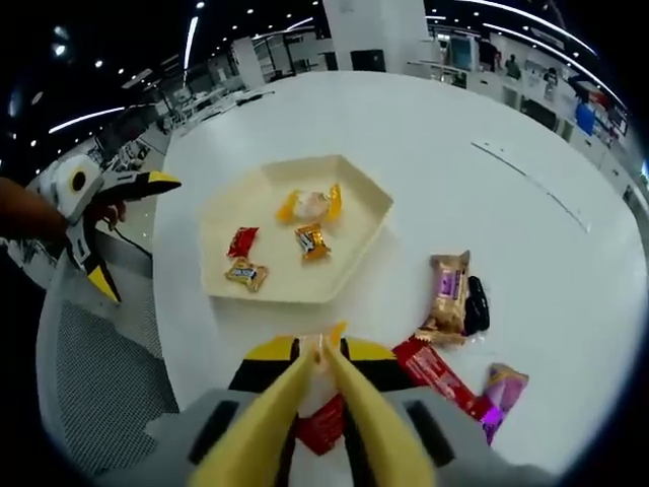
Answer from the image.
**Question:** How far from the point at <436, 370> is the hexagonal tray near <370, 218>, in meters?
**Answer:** I'd say 0.156 m.

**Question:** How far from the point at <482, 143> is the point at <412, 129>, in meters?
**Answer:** I'd say 0.150 m.

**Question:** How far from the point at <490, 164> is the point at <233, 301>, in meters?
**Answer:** I'd say 0.420 m.

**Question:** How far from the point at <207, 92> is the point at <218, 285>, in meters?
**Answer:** I'd say 6.084 m.

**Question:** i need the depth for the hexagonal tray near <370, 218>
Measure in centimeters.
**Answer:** The depth is 21.6 cm.

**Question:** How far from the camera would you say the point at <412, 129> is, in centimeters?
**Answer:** It's 35.3 cm away.

